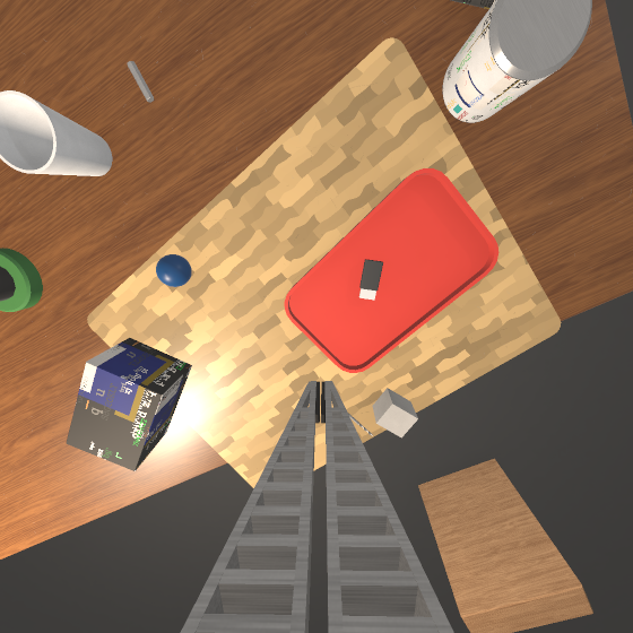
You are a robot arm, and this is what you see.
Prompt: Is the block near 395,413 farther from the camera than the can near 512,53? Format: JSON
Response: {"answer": true}

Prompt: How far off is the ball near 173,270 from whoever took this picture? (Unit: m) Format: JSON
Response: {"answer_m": 0.364}

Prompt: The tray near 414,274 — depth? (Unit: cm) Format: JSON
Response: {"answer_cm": 38.5}

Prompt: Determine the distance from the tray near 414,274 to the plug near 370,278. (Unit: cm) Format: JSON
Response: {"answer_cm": 6.1}

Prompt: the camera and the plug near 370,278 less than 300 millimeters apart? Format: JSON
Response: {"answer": false}

